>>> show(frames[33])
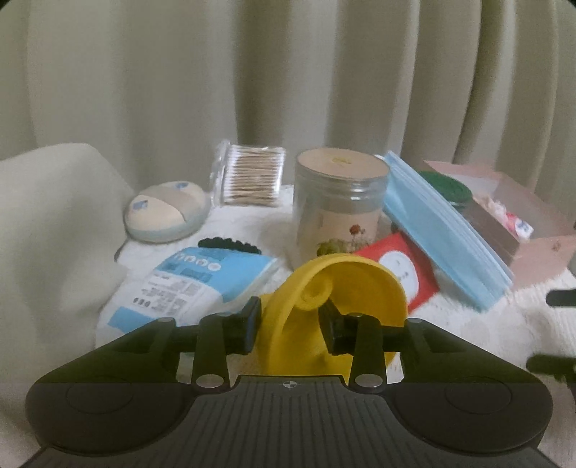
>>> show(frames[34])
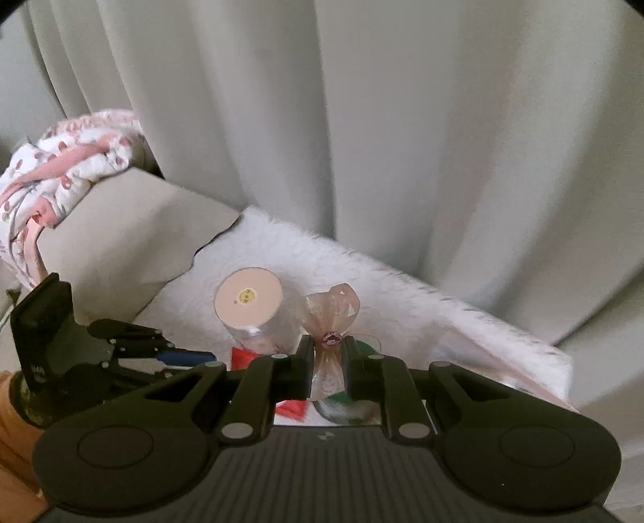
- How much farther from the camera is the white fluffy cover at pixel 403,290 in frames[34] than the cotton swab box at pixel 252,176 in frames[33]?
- 0.079m
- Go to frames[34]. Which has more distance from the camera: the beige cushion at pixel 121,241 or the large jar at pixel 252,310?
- the beige cushion
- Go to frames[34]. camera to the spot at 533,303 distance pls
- about 0.323m
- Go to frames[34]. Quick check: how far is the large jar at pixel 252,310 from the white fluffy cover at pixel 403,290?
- about 0.229m
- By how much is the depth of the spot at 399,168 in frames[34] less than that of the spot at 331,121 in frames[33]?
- 0.049m
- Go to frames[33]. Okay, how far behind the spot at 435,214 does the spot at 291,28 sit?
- about 0.068m
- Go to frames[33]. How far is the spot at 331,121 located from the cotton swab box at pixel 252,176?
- about 0.148m
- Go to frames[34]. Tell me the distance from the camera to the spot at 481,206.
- about 0.287m
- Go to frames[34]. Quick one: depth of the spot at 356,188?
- about 0.384m
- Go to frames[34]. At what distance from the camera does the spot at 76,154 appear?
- about 0.377m
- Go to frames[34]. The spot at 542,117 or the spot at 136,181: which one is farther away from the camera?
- the spot at 136,181
